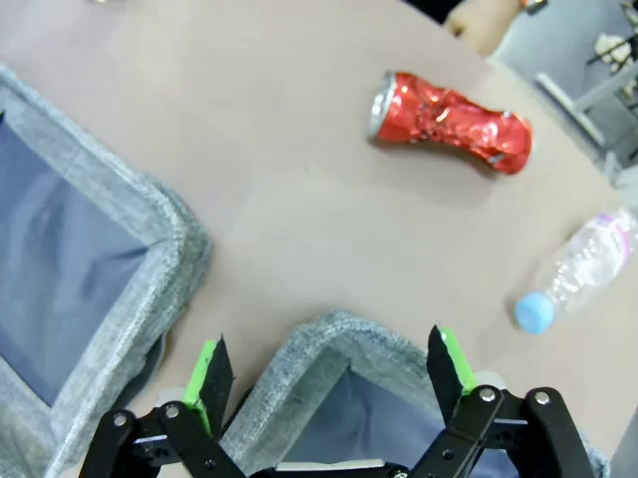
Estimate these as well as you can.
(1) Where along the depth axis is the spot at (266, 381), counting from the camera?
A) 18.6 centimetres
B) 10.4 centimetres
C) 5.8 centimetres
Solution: A
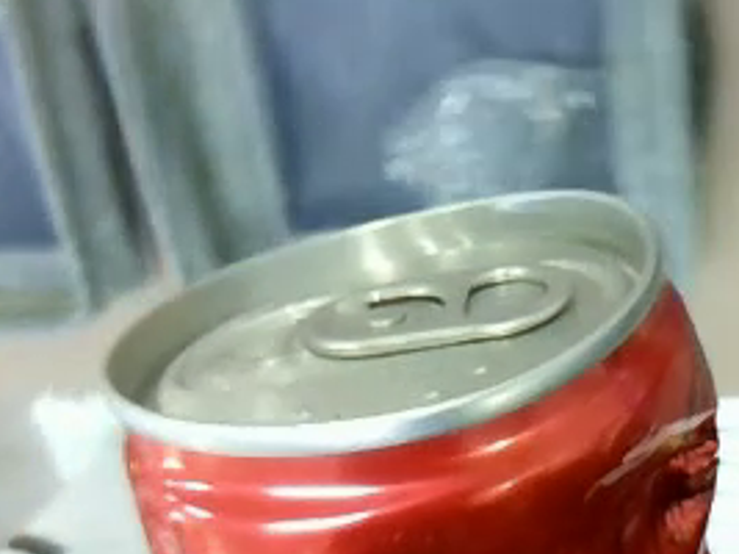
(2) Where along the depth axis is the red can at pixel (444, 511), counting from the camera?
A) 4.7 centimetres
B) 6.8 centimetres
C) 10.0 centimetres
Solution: C
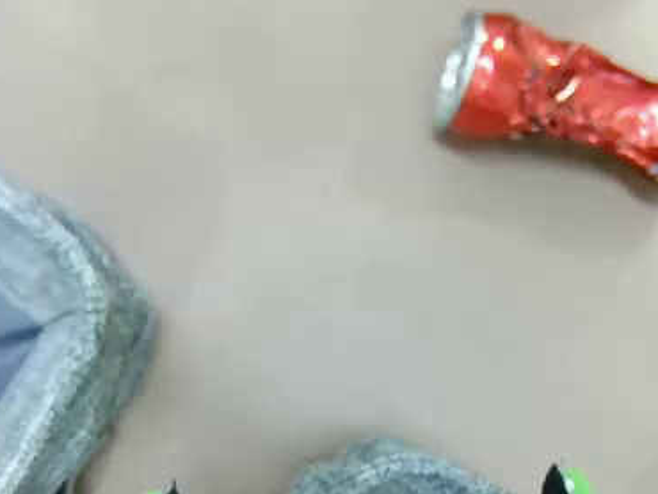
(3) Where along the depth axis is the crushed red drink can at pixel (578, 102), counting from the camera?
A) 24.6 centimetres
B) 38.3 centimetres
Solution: A
